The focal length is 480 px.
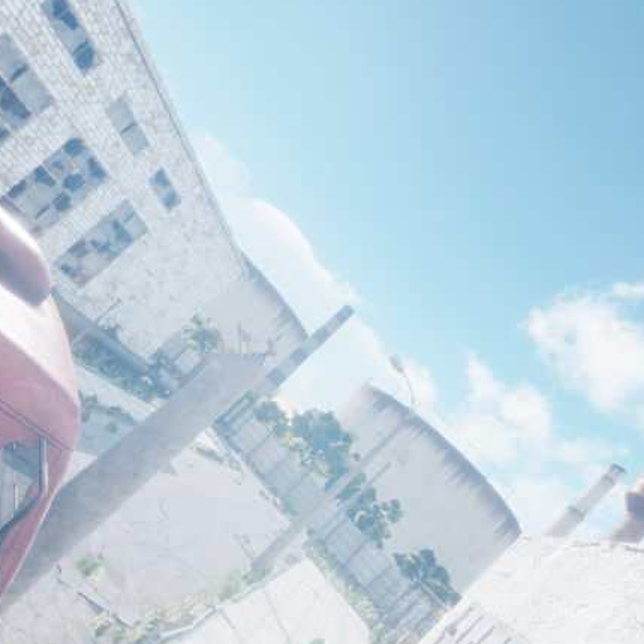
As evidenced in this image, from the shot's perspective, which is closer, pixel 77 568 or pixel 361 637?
pixel 77 568

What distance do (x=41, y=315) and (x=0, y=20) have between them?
62.8 ft

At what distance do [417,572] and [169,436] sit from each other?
162 feet

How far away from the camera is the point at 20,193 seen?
28855mm

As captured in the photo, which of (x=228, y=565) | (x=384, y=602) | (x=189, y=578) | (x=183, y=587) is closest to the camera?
(x=183, y=587)

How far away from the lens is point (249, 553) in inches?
736

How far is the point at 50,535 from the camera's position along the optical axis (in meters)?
3.46

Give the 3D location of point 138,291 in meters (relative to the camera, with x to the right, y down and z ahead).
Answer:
(-11.92, -1.85, 30.30)

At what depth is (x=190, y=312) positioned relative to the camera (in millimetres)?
36296

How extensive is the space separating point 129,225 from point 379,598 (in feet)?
128

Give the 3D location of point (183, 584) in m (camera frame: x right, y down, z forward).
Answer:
(-3.52, 6.68, 11.16)

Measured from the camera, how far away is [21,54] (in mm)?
17623

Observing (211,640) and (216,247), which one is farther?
(216,247)

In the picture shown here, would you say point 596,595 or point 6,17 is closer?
point 596,595

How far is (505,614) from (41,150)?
23.5m

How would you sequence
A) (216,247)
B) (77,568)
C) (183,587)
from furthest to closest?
(216,247) → (183,587) → (77,568)

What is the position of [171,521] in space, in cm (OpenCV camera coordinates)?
(-477, 634, 1411)

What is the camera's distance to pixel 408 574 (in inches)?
1824

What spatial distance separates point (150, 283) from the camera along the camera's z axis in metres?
30.7

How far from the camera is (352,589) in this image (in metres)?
35.9

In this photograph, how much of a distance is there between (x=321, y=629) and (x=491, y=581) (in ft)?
28.8

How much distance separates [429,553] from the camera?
155 ft

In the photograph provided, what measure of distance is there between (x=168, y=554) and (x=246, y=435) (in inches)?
1542
